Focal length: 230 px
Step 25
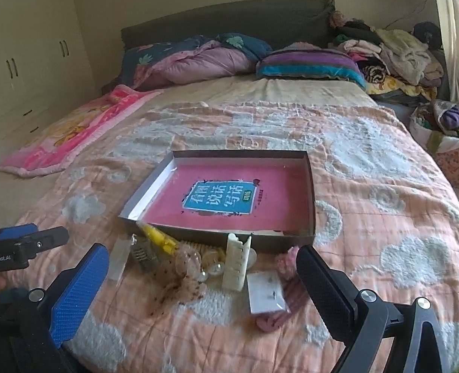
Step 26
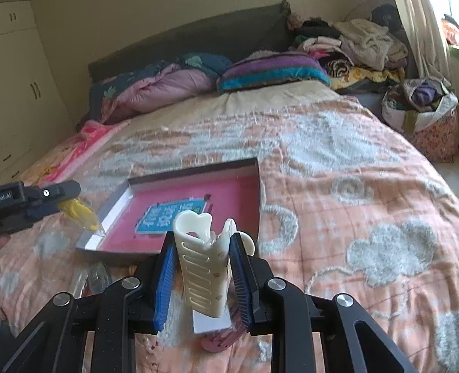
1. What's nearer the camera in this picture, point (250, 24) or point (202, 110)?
point (202, 110)
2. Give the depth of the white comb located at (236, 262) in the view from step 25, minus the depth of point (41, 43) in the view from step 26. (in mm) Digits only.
-1543
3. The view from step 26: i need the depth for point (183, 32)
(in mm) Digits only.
1781
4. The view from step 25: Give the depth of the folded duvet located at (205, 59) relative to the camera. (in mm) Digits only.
1283
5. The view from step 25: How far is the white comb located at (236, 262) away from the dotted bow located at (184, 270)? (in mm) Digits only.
64
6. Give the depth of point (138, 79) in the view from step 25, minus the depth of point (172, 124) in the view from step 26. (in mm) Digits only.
358
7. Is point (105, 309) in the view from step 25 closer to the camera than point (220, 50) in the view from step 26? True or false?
True.
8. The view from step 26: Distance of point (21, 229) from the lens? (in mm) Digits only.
184
